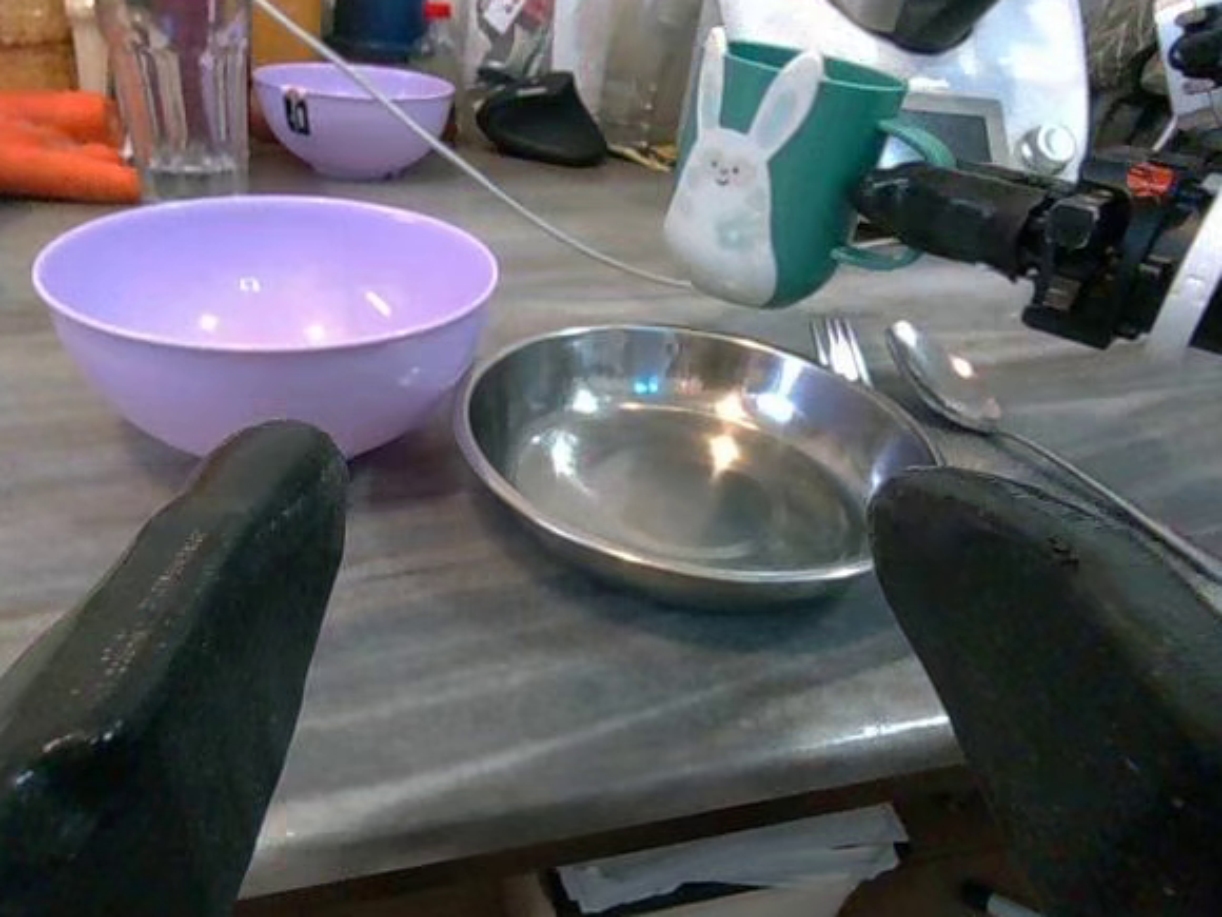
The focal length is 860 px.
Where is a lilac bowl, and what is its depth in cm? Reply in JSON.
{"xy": [226, 315], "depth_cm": 31.8}
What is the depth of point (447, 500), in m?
0.277
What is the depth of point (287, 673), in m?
0.084
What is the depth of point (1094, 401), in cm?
40.6
